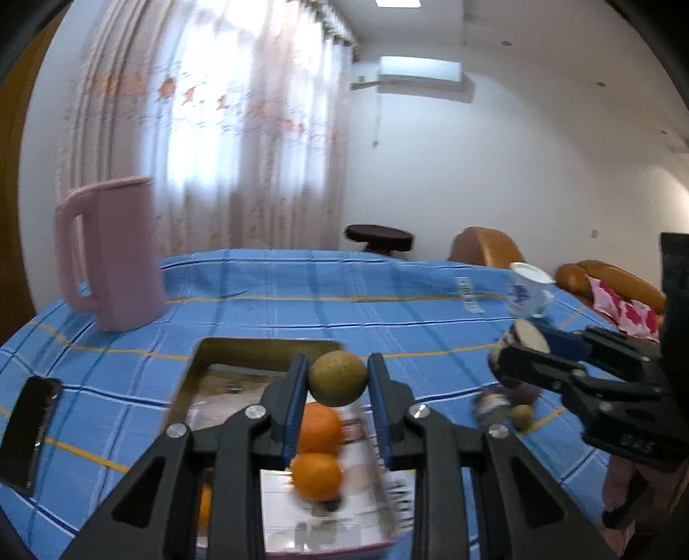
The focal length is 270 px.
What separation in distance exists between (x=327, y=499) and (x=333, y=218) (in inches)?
98.43

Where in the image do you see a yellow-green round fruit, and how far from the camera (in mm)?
(338,378), 104 mm

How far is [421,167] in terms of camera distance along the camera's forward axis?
7.714 ft

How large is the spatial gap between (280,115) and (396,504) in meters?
1.767

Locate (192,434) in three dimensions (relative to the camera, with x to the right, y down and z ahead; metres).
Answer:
(-0.047, 0.047, 0.062)

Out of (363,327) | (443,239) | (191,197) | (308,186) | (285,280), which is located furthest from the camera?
(443,239)

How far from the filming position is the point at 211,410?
199mm

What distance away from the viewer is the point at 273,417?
73mm

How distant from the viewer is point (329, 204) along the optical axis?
2389mm

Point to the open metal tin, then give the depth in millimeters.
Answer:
(241, 347), 246 millimeters

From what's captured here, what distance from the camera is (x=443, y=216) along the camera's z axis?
242.4 centimetres

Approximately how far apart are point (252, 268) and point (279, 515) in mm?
387

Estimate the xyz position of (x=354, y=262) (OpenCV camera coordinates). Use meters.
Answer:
(0.019, -0.033, 0.492)

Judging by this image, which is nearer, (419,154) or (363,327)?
(363,327)

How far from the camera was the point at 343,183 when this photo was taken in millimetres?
2530

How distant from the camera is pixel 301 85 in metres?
1.494

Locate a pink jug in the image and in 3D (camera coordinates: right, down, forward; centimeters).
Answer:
(111, 254), at (-30.8, -3.9, 25.0)

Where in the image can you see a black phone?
(29, 427)

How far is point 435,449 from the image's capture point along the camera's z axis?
0.058 metres

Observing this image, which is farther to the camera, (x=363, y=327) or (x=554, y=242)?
(x=554, y=242)

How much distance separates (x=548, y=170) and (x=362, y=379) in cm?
296.4
